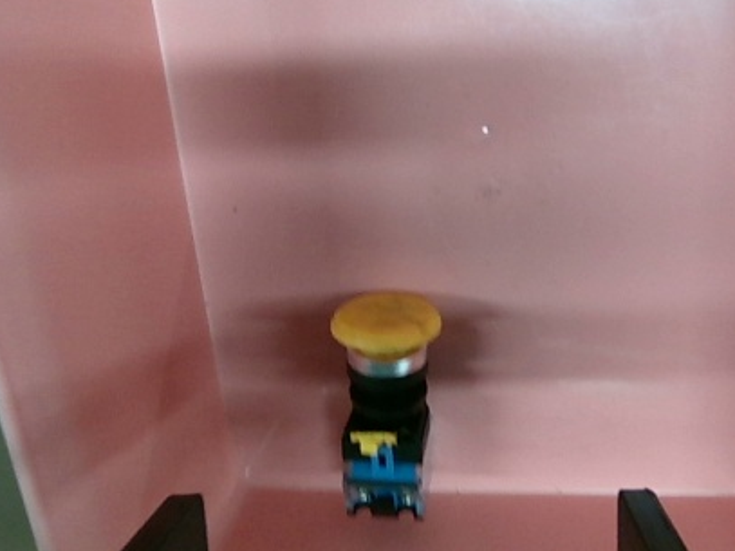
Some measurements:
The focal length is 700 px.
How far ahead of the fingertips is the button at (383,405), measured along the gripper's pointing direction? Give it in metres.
About 0.081 m.
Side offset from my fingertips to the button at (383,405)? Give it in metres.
It comes to 0.015 m to the left.
